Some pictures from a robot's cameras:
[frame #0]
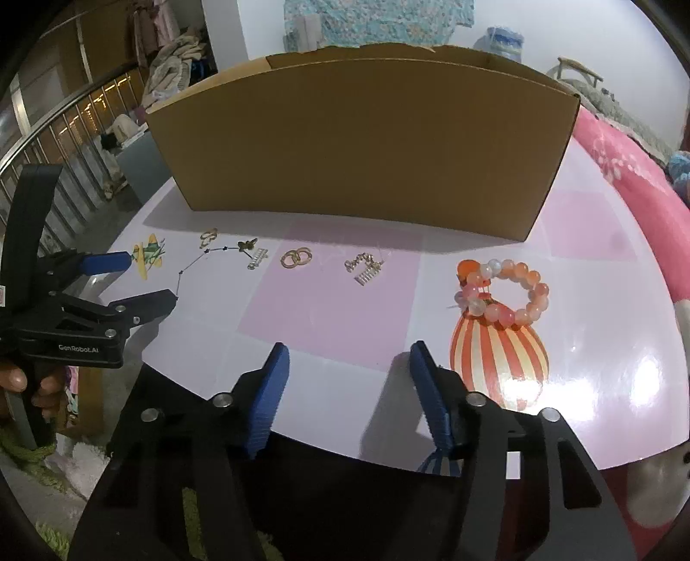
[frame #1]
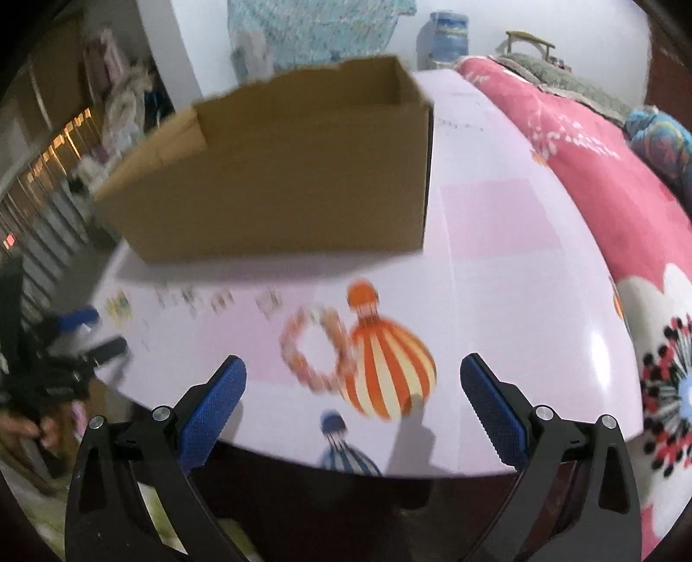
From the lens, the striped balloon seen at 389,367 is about 14.7 centimeters away.
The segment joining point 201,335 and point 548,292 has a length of 25.3 centimeters.
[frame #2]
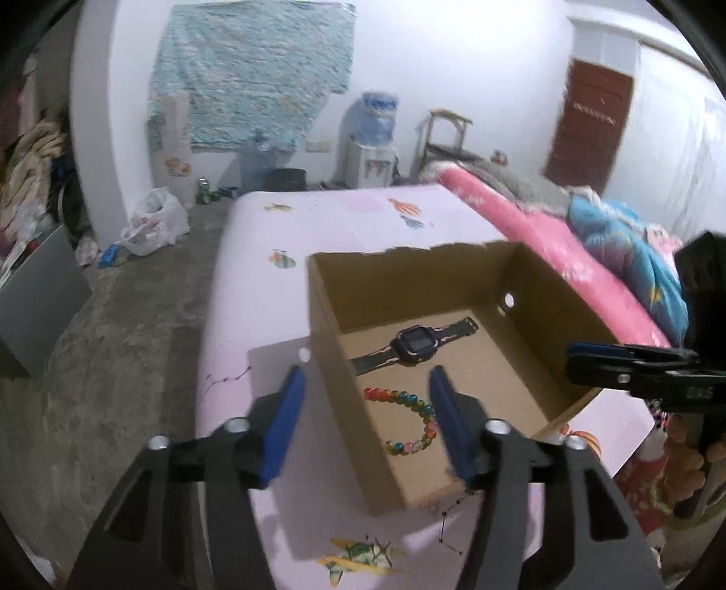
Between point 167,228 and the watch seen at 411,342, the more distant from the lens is point 167,228.
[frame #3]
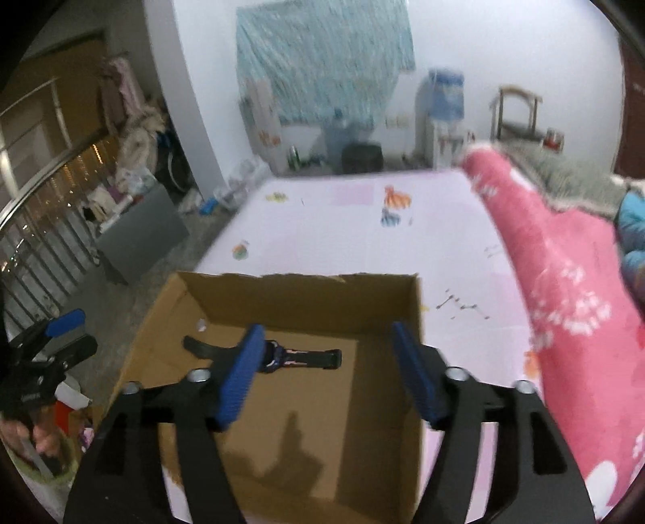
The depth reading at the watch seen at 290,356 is 28.4 centimeters.
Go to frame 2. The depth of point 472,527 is 17.4 centimeters.
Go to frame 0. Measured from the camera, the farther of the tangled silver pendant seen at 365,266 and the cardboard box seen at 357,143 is the tangled silver pendant.
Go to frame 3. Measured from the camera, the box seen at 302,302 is 27.3 centimeters away.
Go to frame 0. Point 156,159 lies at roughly 96.4 centimeters from the camera.
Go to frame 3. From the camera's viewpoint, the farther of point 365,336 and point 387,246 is point 387,246.
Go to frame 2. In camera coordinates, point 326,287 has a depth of 26.7 centimeters.
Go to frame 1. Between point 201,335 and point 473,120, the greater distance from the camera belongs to point 473,120.
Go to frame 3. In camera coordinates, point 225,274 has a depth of 26.6 centimeters.
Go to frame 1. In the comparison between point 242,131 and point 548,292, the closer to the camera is point 548,292.
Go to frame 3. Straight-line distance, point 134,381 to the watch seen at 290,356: 19.7 centimeters.
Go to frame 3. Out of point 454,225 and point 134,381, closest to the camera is point 134,381.
